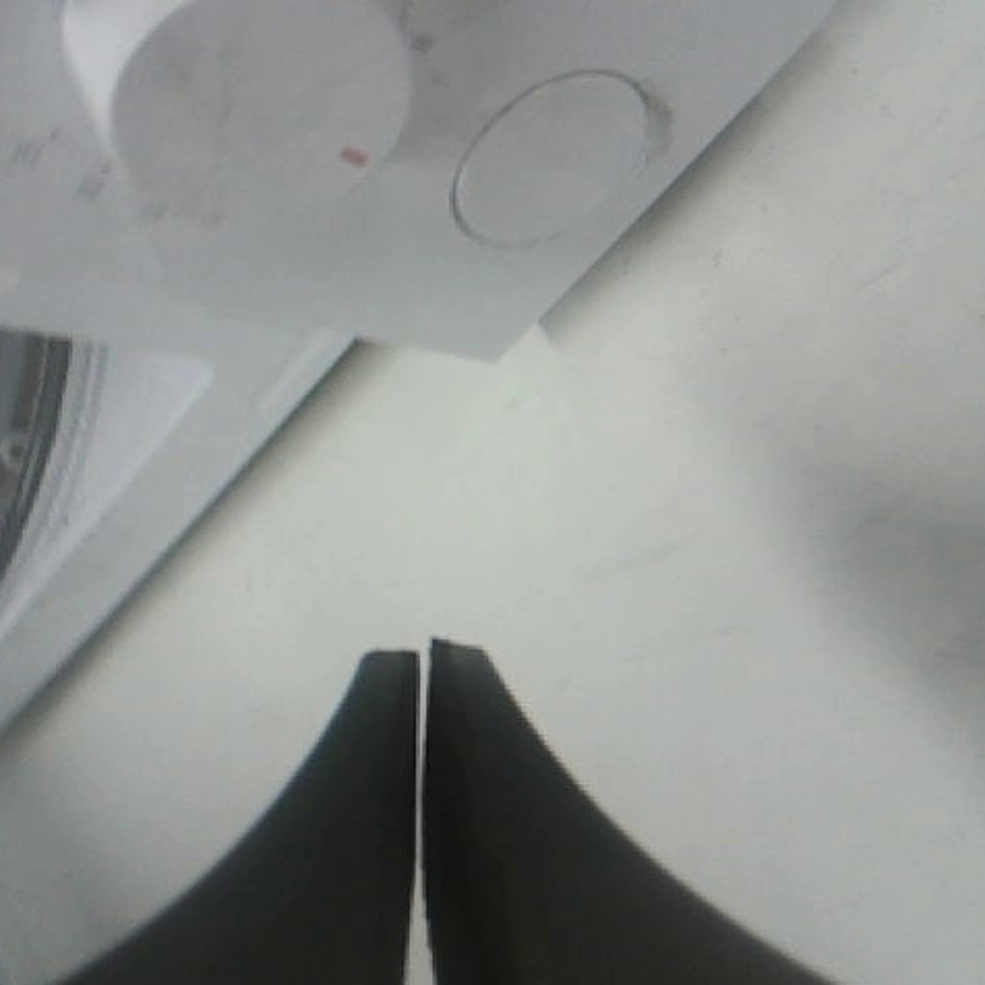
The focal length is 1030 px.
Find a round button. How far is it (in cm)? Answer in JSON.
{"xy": [551, 158], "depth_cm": 16.4}
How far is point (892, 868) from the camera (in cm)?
16.4
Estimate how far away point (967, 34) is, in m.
0.166
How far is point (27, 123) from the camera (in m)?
0.125
